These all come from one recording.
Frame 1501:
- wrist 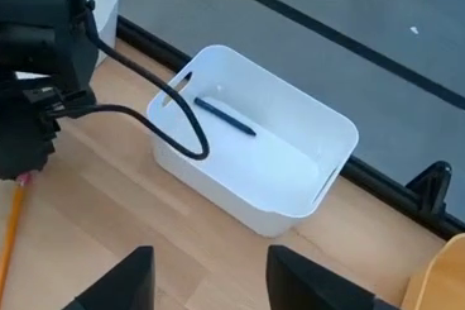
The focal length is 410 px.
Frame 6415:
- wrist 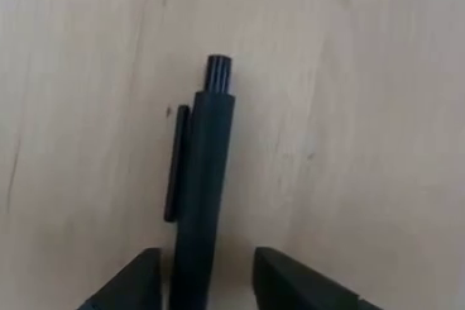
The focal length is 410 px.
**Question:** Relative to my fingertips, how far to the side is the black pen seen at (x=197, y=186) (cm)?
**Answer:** Left 0.5 cm.

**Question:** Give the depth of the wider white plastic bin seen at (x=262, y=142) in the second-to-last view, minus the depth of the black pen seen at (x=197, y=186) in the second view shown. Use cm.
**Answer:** 40.5 cm.

